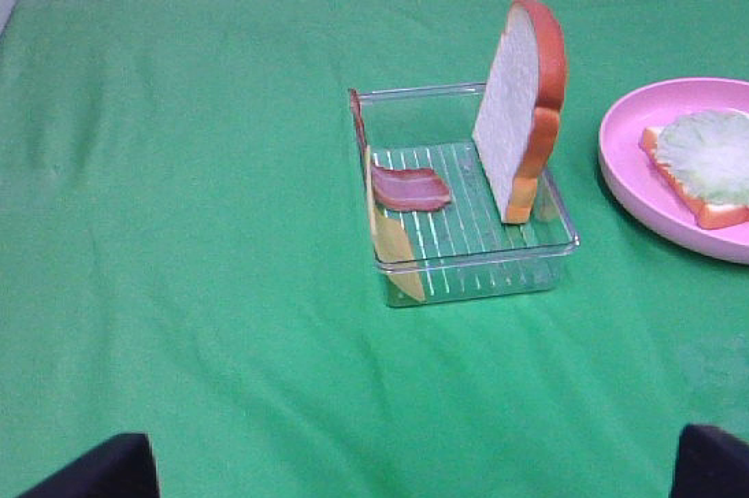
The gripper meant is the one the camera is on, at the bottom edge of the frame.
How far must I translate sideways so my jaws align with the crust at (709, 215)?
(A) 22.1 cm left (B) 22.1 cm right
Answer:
(B) 22.1 cm right
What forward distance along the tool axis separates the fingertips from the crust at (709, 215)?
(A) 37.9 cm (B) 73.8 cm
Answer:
(A) 37.9 cm
